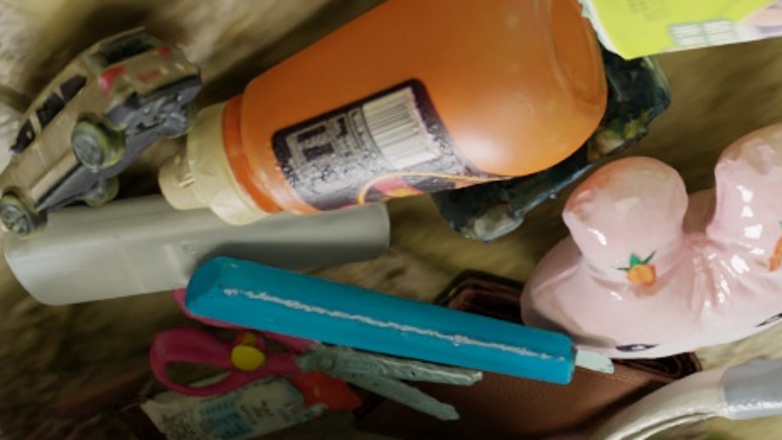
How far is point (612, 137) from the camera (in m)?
0.496
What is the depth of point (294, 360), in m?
0.600
